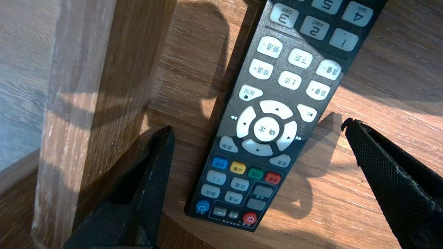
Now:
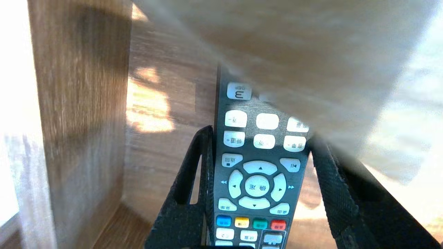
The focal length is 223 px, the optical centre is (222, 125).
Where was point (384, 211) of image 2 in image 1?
on the gripper
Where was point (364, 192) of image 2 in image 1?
on the gripper
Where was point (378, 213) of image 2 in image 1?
on the gripper
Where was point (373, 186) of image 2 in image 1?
on the gripper
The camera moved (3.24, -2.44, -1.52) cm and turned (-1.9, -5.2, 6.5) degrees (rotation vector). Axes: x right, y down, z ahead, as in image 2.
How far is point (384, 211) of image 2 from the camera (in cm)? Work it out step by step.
Same point in image 1: it moves with the camera, so can't triangulate
Depth by eye ≈ 6.6 cm
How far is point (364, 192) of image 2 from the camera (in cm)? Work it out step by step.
Same point in image 1: it moves with the camera, so can't triangulate
Depth by eye ≈ 7.5 cm
